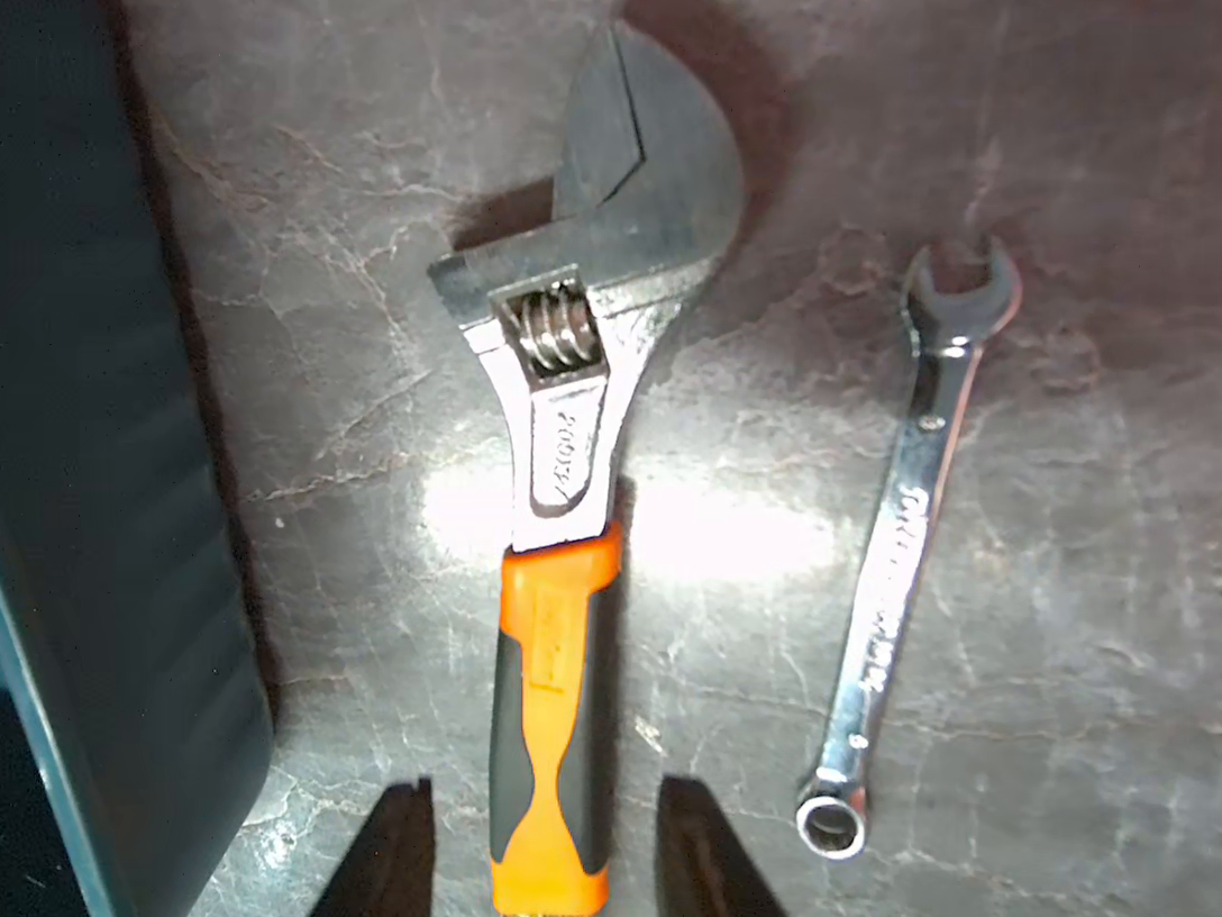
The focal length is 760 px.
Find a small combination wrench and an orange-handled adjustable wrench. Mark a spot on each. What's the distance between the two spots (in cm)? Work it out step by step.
Small combination wrench: at (902, 543), depth ≈ 13.7 cm
Orange-handled adjustable wrench: at (555, 486), depth ≈ 14.5 cm
Gap in the image plane ≈ 6.3 cm
Depth gap = 14.5 - 13.7 = 0.8 cm
Straight-line distance = √(gap in the image plane² + depth gap²) = √(6.3² + 0.8²) = 6.4 cm
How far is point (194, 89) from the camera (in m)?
0.152
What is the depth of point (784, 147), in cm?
12.4
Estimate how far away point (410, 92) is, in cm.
13.9
